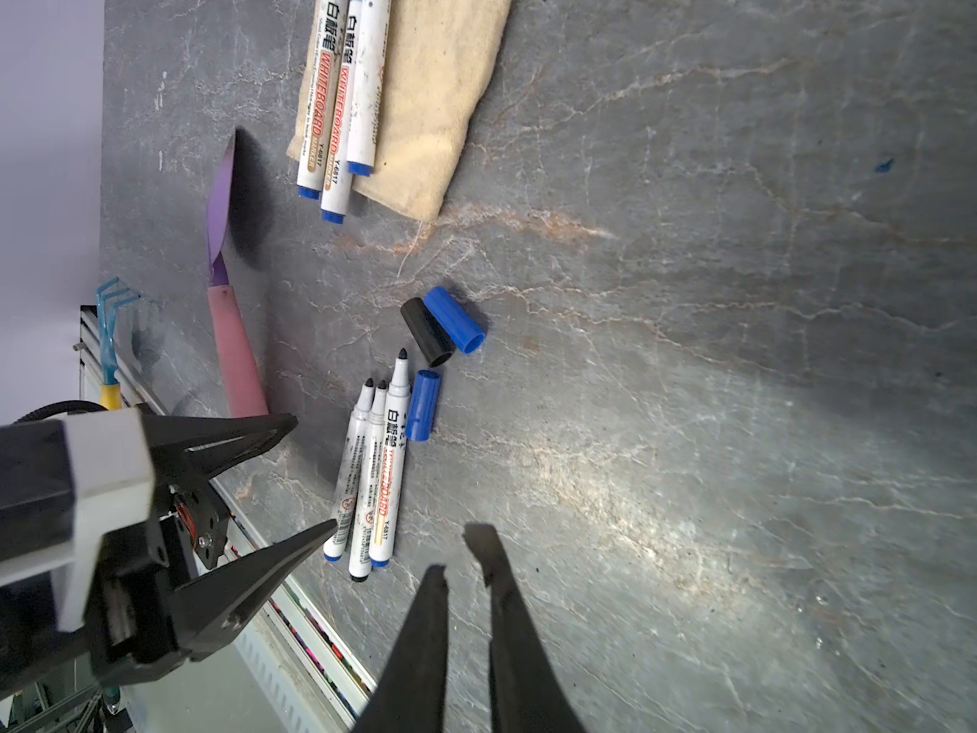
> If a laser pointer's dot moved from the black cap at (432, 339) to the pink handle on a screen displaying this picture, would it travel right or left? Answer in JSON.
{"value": "left"}
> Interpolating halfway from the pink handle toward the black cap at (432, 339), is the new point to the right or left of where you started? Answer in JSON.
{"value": "right"}
